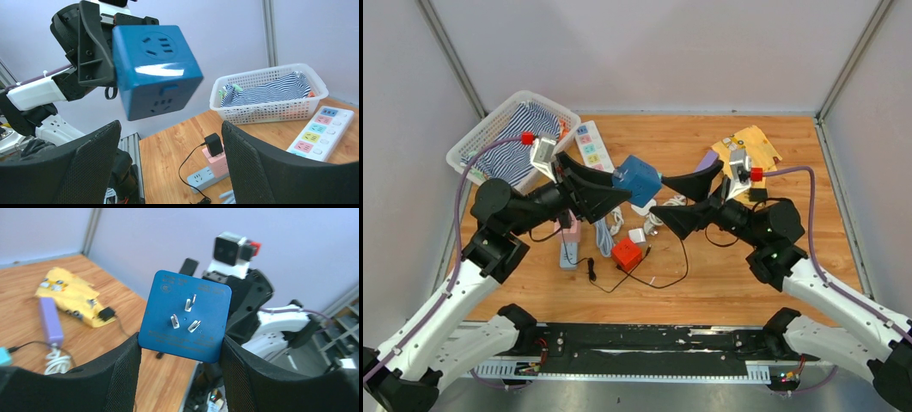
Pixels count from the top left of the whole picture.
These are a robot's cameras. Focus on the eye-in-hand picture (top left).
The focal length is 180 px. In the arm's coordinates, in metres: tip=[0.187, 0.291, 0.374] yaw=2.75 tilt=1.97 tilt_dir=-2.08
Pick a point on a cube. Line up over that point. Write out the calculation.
Cube: pixel (156, 68)
Spot straight below the gripper: (170, 124)
Offset right in the picture ≈ 0.003 m
Offset up in the picture ≈ 0.005 m
Picture right, in the arm's axes = (cos(yaw), sin(yaw)) = (cos(2.75), sin(2.75)) = (-0.924, 0.382)
Picture up, in the arm's axes = (-sin(yaw), cos(yaw)) = (-0.382, -0.924)
Move = offset right × picture right + offset up × picture up = 0.003 × (-0.924, 0.382) + 0.005 × (-0.382, -0.924) = (-0.005, -0.003) m
New position = tip + move = (0.187, 0.291) + (-0.005, -0.003) = (0.182, 0.288) m
Length of the move = √((-0.005)² + (-0.003)²) = 0.006 m
Lined up before the move (within 0.02 m)? 0.006 < 0.02, so yes
